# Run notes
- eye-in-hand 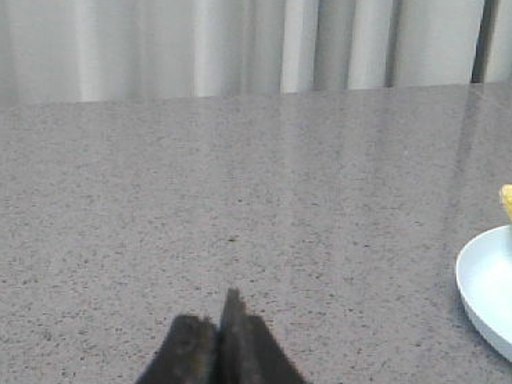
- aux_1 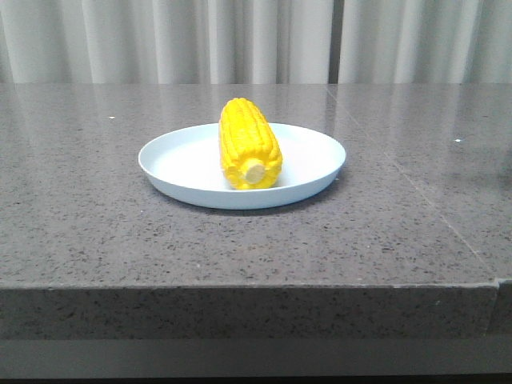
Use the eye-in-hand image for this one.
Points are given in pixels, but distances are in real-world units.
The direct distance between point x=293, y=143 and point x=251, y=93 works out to 17.7 centimeters.
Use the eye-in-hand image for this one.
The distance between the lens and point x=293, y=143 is 67.4 centimeters.
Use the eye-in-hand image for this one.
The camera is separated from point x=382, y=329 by 40.8 centimeters.
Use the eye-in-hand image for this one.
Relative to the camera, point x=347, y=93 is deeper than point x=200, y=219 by 29.8 centimeters.
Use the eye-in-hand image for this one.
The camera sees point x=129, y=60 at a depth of 78.3 centimeters.
